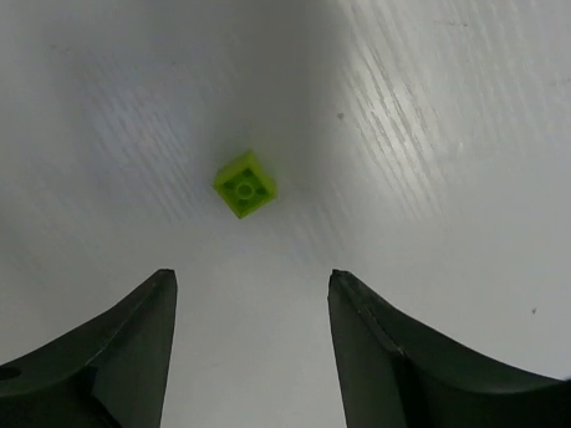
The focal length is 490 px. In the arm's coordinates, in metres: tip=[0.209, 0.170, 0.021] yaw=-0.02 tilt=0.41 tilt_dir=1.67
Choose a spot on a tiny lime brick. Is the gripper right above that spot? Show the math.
Tiny lime brick: pixel (244, 184)
Where the gripper would land: (256, 220)
Offset right in the picture ≈ -0.004 m
Offset up in the picture ≈ 0.020 m
Picture right, in the arm's axes = (cos(yaw), sin(yaw)) = (cos(-0.02), sin(-0.02)) = (1.000, -0.020)
Picture up, in the arm's axes = (-sin(yaw), cos(yaw)) = (0.020, 1.000)
Move = offset right × picture right + offset up × picture up = -0.004 × (1.000, -0.020) + 0.020 × (0.020, 1.000) = (-0.004, 0.020) m
Goal = tip + move = (0.209, 0.170) + (-0.004, 0.020) = (0.205, 0.190) m
Length of the move = √((-0.004)² + 0.020²) = 0.02040 m
Lined up (within 0.02 m)? 0.02040 ≥ 0.02, so no
